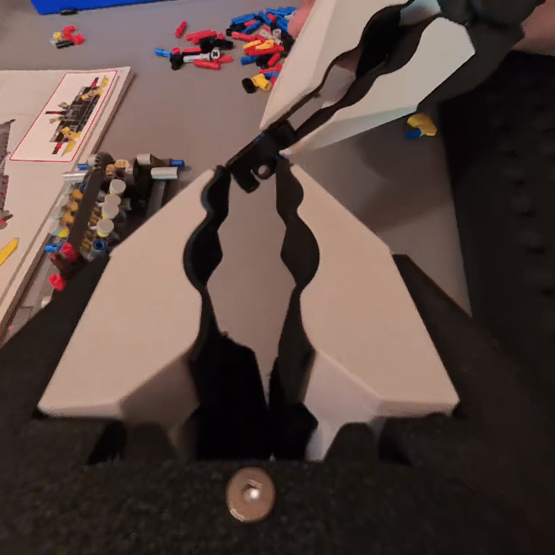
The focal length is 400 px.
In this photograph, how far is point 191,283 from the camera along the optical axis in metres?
0.088

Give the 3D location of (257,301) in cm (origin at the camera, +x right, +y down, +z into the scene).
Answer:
(-1.1, 0.9, 20.8)

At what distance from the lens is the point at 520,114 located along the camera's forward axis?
237 mm

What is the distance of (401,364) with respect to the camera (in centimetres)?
7.5

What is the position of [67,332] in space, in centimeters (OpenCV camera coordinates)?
(-4.0, 0.9, 7.6)

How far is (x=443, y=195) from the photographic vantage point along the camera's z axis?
0.235 metres

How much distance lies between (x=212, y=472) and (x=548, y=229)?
20.6cm

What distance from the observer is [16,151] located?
265mm

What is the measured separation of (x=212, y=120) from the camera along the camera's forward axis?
0.276 metres

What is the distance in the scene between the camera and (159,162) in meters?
0.245

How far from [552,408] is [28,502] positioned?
0.174 metres

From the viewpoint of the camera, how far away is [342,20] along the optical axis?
0.478 feet

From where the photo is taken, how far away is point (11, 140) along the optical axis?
27.1cm

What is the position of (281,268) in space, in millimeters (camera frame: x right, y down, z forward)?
(1, -8, 217)
